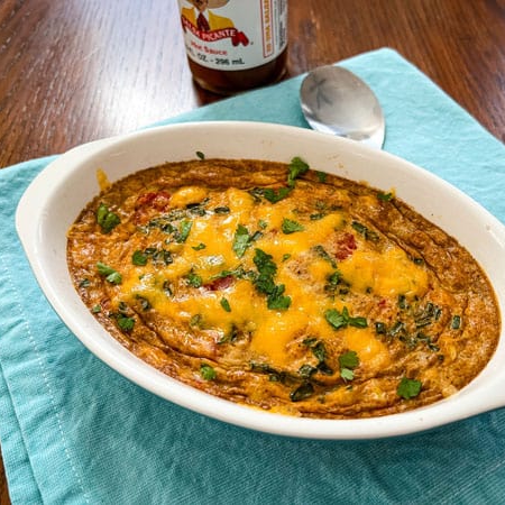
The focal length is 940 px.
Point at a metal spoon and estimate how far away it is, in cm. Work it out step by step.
Position in the image: (342, 106)
Edge pixels: (305, 77), (383, 136)
Apparent span = √((383 - 305)² + (136 - 77)²) = 98 px
True span ≈ 5.3 cm
Distance = focal length · true span / apparent span = 940 · 5.3 / 98 = 50.8 cm
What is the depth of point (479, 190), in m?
0.481
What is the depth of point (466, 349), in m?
0.392
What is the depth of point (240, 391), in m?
0.384
